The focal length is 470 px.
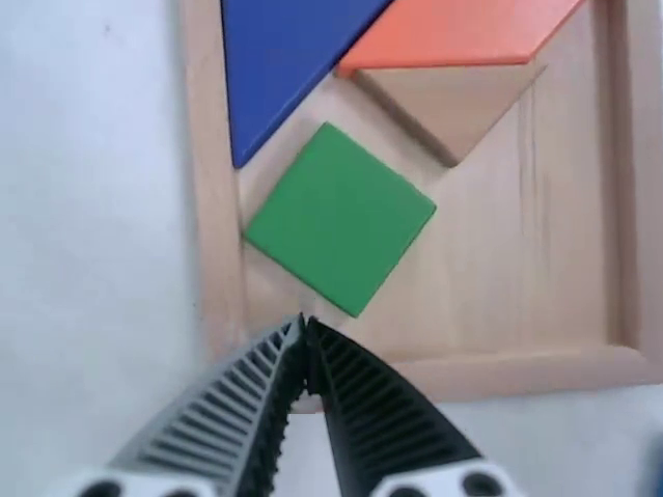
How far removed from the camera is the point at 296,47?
11.3 cm

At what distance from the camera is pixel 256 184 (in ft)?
0.392

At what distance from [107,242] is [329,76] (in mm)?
72

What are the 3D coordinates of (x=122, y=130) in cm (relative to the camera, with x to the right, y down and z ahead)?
(-5.3, -3.0, 11.9)

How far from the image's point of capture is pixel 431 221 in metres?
0.123

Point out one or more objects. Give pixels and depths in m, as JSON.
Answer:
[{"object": "tray", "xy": [213, 206], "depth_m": 0.117}]

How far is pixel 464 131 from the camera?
0.118m

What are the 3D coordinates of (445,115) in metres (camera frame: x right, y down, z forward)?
(0.028, -0.033, 0.117)

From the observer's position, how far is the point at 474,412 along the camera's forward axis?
128 millimetres

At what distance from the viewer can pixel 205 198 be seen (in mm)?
116

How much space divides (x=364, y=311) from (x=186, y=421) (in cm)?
5.2

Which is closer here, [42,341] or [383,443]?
[383,443]

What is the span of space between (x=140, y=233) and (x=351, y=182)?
2.23 inches

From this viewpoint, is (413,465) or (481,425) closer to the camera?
(413,465)

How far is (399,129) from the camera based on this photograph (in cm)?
12.0

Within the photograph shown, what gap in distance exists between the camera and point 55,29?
0.113 meters

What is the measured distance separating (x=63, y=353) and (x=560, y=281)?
0.133m
